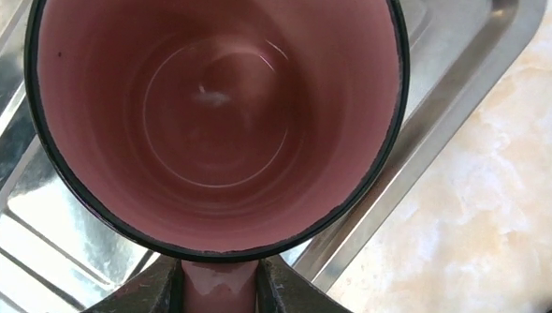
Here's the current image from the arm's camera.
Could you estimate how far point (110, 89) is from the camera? about 0.121 metres
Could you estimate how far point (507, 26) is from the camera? about 0.207 metres
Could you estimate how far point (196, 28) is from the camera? about 0.139 metres
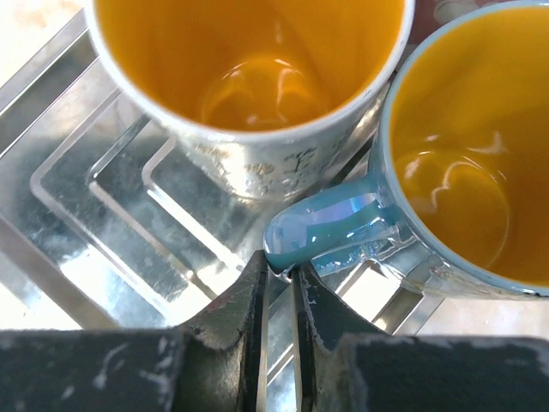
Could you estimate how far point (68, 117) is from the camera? about 0.219 metres
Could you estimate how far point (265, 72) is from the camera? about 0.213 metres
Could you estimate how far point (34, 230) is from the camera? about 0.211 metres
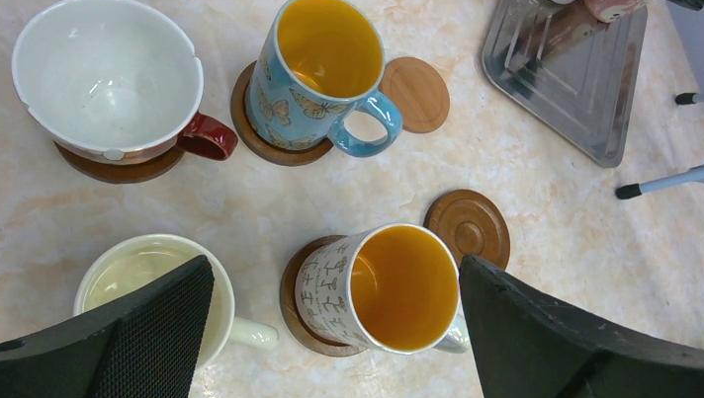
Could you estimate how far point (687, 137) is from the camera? about 0.707 metres
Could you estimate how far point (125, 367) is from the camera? about 0.085 metres
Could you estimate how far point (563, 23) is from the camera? about 0.633 metres
